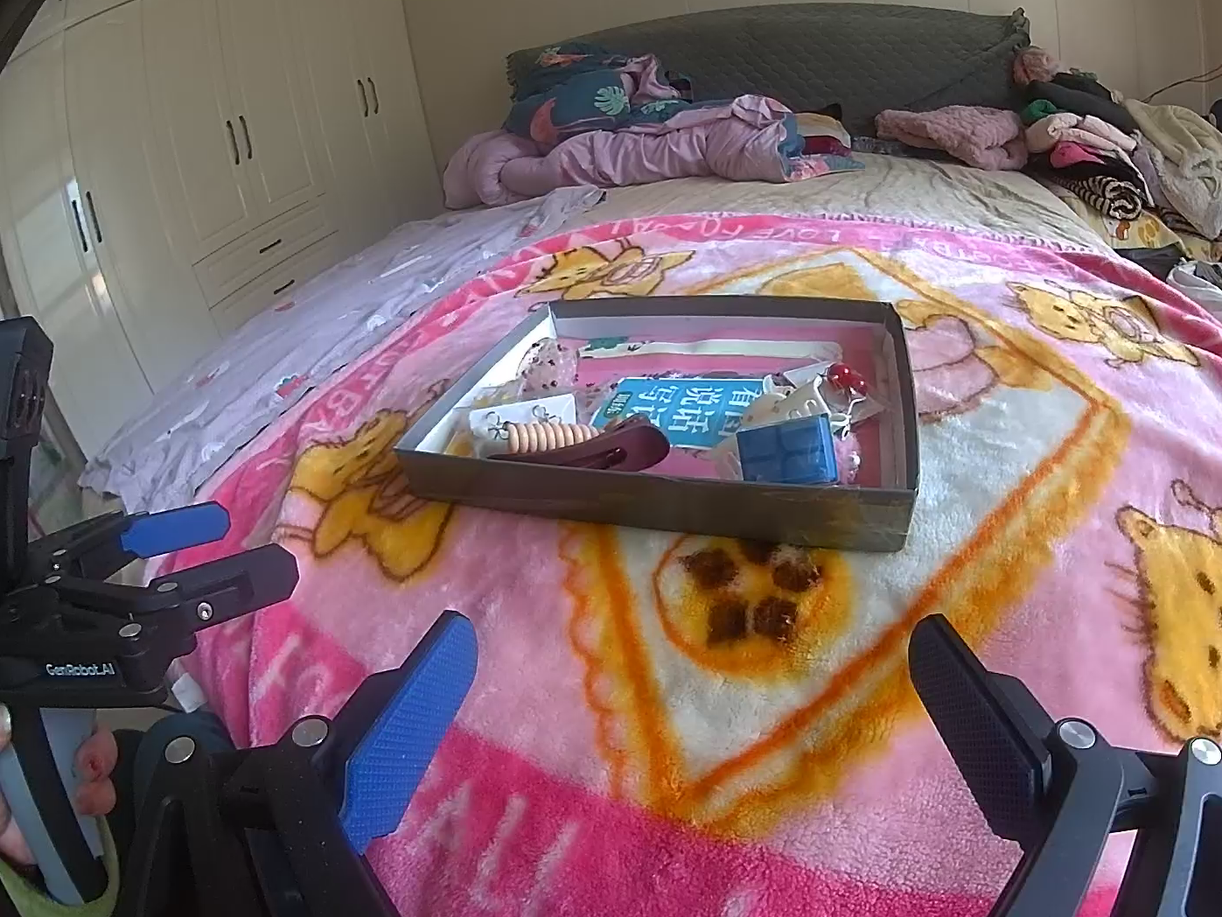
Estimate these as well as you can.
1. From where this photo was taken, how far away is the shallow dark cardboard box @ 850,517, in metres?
Roughly 0.240m.
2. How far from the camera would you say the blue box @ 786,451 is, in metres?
0.240m from the camera.
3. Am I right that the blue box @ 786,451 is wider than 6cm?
nope
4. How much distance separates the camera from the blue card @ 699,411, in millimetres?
Estimated at 352mm.
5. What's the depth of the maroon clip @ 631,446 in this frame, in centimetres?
I'd say 30.3cm.
